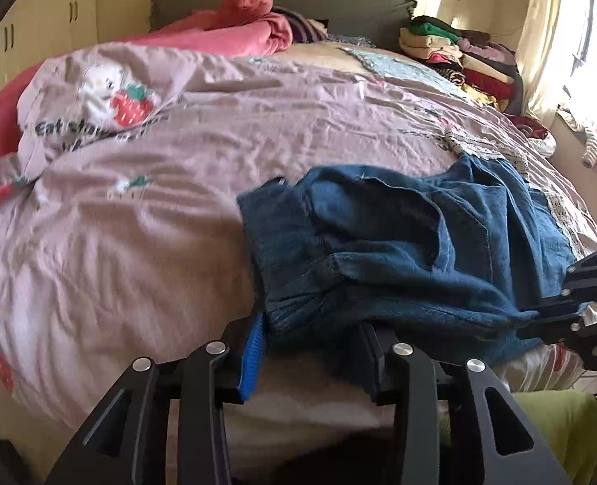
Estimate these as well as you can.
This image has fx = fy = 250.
Which is farther from the spot the photo was taken from, the spot at column 121, row 94 or the spot at column 402, row 192?
the spot at column 121, row 94
Find the depth of the spot at column 477, row 88. I need it in centimeters. Round it. Don't use digits.
one hundred twenty-three centimetres
If you measured straight from the spot at column 319, row 345 to the wrinkled lilac duvet located at column 187, row 153 with a ruler, what would you get? I need it in centimeters. Round it. Don't use digits. Not visible? Then just say "missing".
twenty-four centimetres
